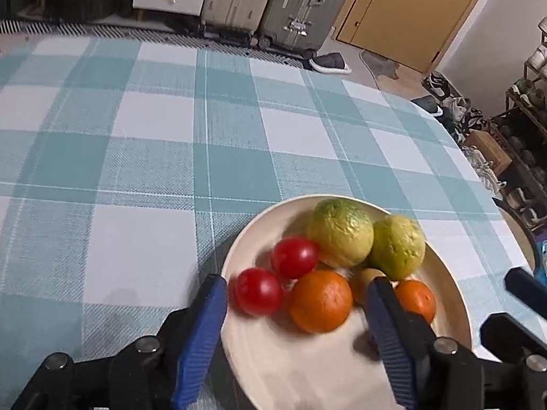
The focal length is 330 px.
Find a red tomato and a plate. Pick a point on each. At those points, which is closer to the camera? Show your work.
Red tomato: pixel (292, 256), depth ≈ 20.3 cm
Plate: pixel (319, 387), depth ≈ 17.7 cm
Comparison: 17.7 < 20.3
Closer to the camera: plate
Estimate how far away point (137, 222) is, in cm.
20.8
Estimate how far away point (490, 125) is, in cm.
157.7
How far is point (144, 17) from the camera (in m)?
1.30
